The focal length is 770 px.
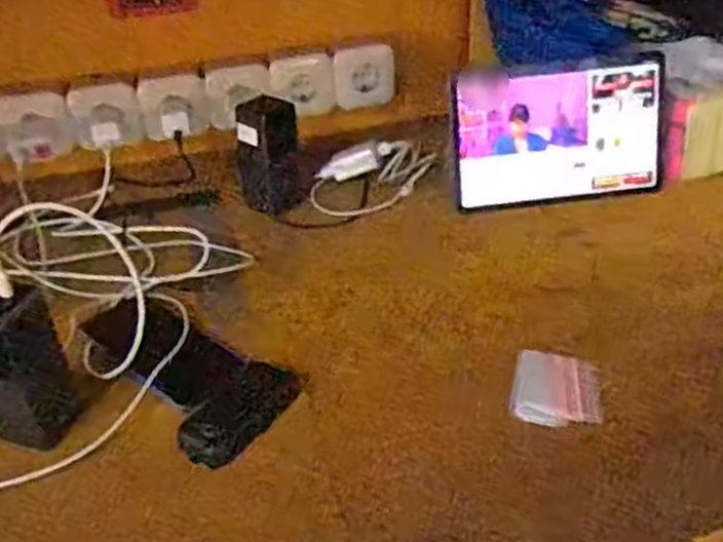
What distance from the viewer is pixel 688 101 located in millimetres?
875

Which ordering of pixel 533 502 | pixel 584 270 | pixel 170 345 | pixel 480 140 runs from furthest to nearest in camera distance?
pixel 480 140 > pixel 584 270 > pixel 170 345 > pixel 533 502

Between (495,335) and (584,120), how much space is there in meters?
0.32

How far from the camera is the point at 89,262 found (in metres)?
0.84

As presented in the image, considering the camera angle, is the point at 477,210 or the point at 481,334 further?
the point at 477,210

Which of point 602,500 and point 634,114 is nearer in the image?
point 602,500

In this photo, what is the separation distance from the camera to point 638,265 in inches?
31.54

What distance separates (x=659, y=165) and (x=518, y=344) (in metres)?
0.35

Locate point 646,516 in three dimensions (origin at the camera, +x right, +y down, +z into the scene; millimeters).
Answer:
(202, 174, 546)

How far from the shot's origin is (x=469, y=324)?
725 mm

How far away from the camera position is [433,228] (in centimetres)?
86.5

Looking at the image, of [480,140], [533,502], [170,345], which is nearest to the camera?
[533,502]

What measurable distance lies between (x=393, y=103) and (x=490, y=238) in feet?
0.93

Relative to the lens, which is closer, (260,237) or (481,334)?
(481,334)

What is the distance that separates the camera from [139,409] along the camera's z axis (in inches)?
24.43

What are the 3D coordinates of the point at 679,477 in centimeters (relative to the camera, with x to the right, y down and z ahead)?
(23.7, 15.4, 57.2)

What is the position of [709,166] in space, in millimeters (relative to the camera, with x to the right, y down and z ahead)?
(416, -125, 921)

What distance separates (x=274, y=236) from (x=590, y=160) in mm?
375

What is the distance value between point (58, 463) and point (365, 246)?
384 millimetres

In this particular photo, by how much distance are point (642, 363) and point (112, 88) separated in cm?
64.0

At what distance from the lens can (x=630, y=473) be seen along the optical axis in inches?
22.65

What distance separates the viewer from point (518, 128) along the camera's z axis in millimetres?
876

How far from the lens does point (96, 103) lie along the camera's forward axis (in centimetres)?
87.4
